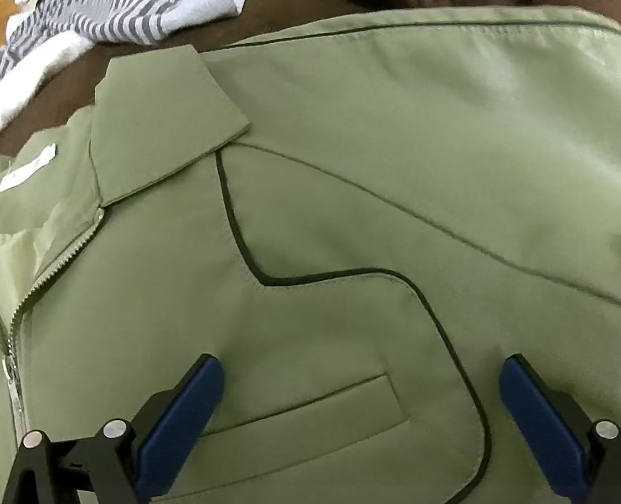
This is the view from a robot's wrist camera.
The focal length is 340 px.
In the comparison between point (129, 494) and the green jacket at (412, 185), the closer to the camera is point (129, 494).
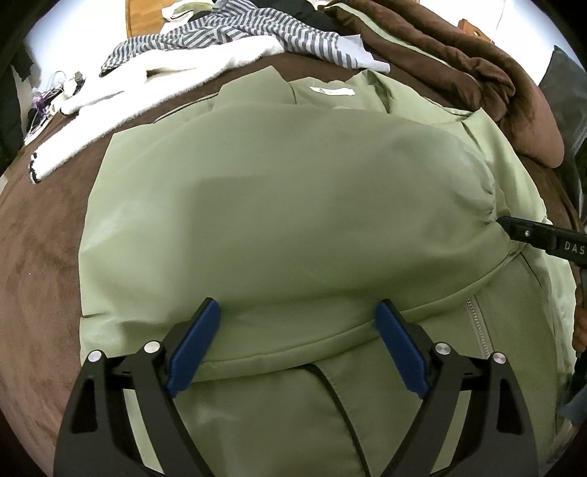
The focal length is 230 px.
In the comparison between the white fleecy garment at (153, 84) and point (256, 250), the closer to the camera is point (256, 250).
